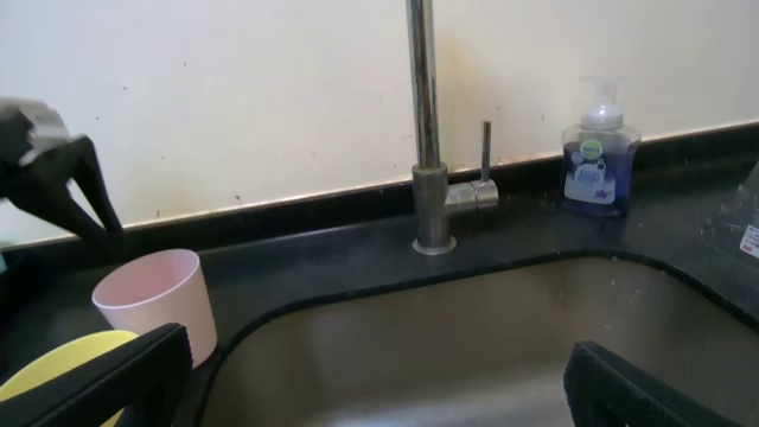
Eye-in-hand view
- If the camera wanted to lean toward the yellow cup at 80,350, which way would it lean, left or right?
= left
- Ranked by vertical place in the image, with rank 1 nearest the top edge, which of the faucet or the yellow cup at 80,350 has the higher-numbered rank?
= the yellow cup
- If a tool sweeps the faucet rightward in the camera image, does the faucet get closer to the yellow cup at 80,350?
= no
- In normalised coordinates running from -1 at the right edge to +1 at the left edge, is the pink cup at 135,291's horizontal coordinate negative or positive?
= positive
- Rotate this picture by 180°. Which side is the faucet on relative to the pink cup at 135,291, left or right?
= left
